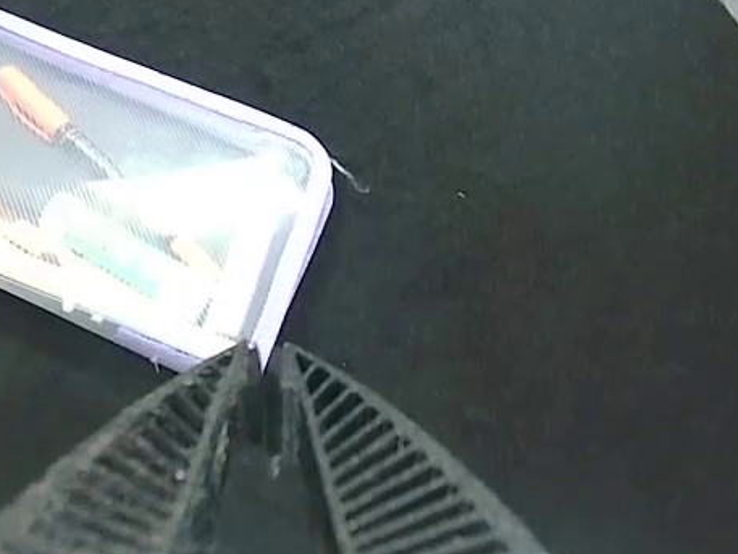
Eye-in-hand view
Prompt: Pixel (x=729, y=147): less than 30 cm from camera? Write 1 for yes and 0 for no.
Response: 0

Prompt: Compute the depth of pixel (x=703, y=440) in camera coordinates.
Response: Around 37.1 cm

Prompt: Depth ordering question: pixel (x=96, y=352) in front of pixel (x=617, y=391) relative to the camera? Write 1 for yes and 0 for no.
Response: 1

